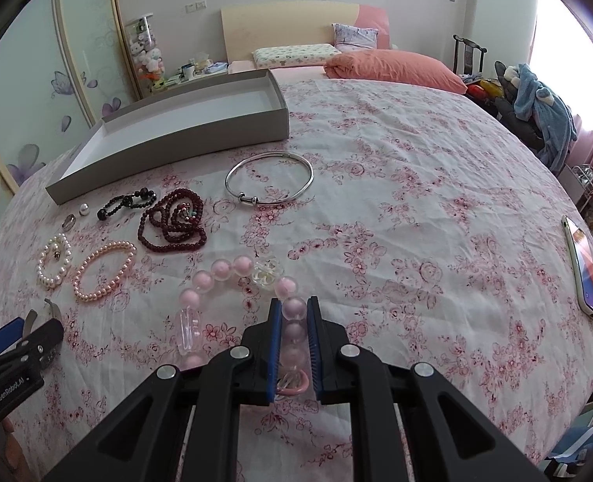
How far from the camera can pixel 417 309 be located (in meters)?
0.12

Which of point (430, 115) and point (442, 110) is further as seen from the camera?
point (442, 110)

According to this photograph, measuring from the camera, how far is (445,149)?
226 mm

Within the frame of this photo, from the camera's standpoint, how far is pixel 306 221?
0.541 ft

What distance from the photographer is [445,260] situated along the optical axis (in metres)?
0.14

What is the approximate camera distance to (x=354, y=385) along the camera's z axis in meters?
0.06

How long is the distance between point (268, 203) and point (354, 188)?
6.8cm

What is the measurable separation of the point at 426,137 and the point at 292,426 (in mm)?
306

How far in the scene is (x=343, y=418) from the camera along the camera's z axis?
9.2 cm

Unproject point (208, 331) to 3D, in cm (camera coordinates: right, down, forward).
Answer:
(-4.9, 5.0, 12.1)

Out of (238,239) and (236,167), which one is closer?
(238,239)

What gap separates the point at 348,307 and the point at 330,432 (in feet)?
0.23

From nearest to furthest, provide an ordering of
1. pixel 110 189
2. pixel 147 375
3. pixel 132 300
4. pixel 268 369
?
pixel 268 369 → pixel 147 375 → pixel 132 300 → pixel 110 189

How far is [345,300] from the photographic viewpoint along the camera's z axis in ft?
0.43

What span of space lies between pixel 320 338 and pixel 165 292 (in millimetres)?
108

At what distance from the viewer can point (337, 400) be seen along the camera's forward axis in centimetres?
6.0

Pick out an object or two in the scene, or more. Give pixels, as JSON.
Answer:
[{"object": "pink-and-clear chunky bead bracelet", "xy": [220, 268]}]

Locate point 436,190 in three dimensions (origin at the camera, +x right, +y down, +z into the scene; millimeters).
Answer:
(123, -45, 183)
